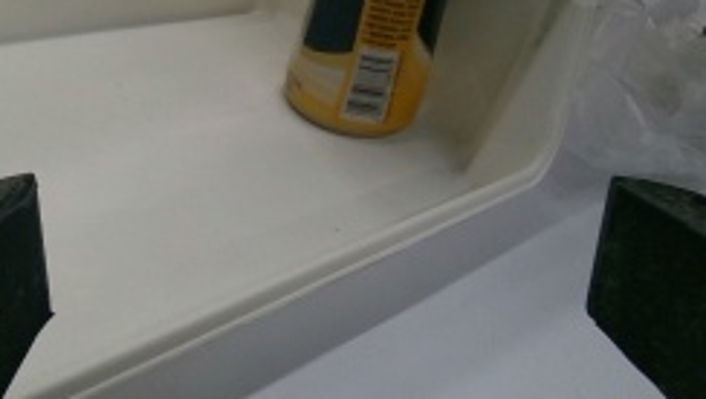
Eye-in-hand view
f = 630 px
**Question:** Let me know the depth of the bottle near (374, 7). Report lengths in inches.
**Answer:** roughly 9.4 in

**Question:** What's the depth of the tray floor near (76, 180) in this frame, in inches?
**Answer:** roughly 8.3 in

**Question:** How far back from the spot at pixel (224, 348) is the spot at pixel (308, 59) along the optical axis, in inches?
**Answer:** roughly 3.4 in

**Question:** Range to the spot at pixel (496, 157), in inches?
**Answer:** roughly 10.1 in

**Question:** Need depth of the spot at pixel (357, 140) from the camera. Report lengths in inches.
**Answer:** roughly 10.6 in

